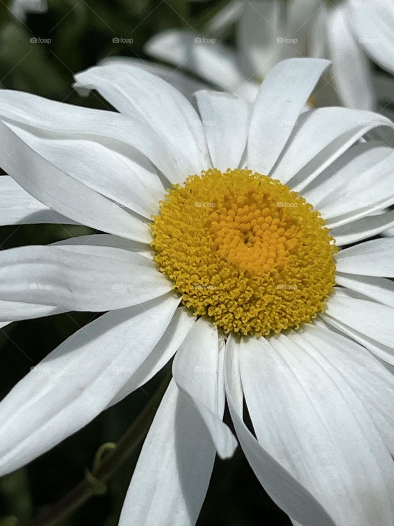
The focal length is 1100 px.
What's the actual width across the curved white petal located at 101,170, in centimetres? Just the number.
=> 0.9
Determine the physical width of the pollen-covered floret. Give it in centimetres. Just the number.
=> 2.3
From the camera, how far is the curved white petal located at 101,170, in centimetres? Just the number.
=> 13.3
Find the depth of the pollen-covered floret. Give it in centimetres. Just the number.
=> 13.3
